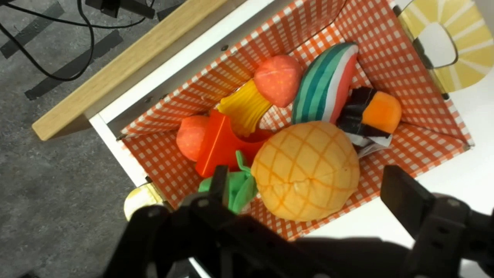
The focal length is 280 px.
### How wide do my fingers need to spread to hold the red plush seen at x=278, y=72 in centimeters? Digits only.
4.6

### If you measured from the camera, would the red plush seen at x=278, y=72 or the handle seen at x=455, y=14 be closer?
handle

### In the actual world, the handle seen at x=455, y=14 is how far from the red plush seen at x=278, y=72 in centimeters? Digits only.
14.2

